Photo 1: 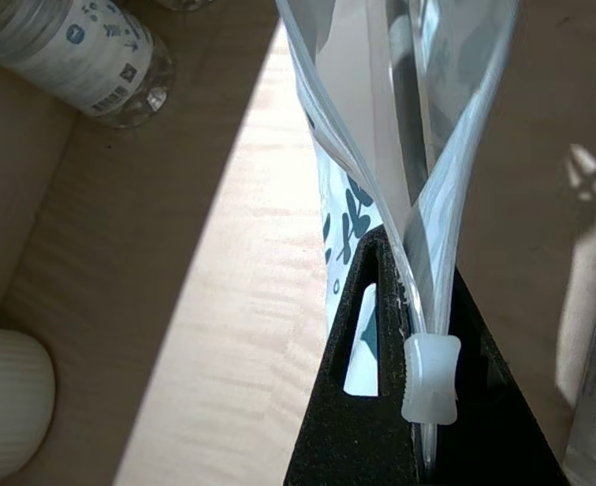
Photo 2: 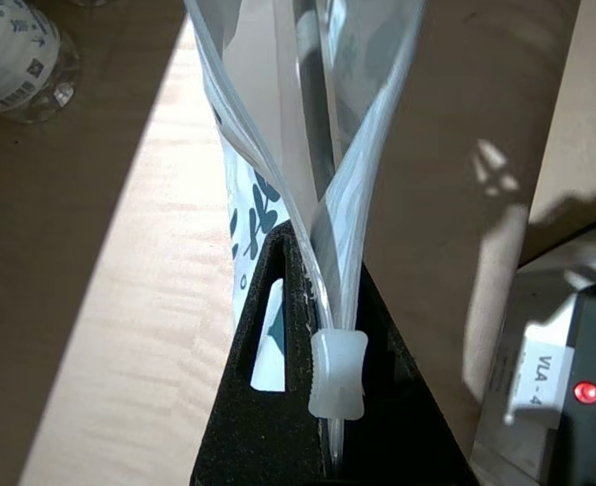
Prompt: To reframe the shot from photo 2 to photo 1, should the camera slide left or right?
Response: left

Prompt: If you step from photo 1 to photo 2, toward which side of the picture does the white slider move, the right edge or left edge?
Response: left edge

